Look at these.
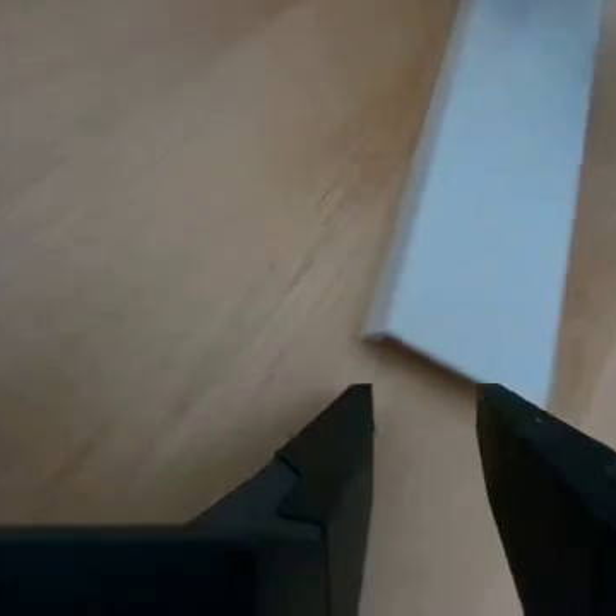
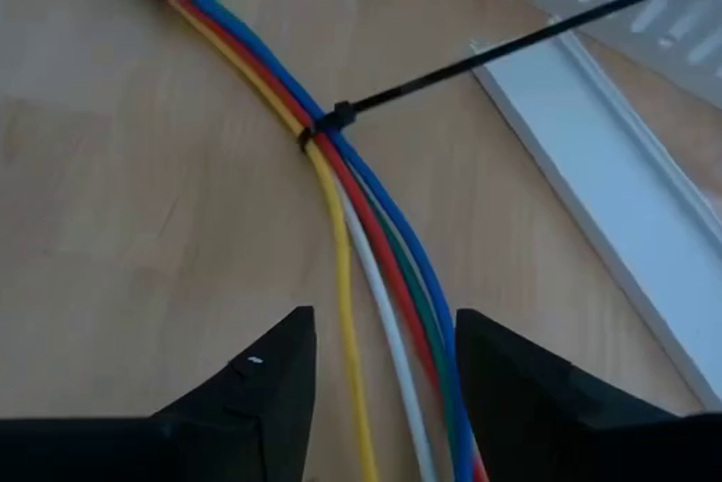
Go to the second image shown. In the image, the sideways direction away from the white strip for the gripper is left.
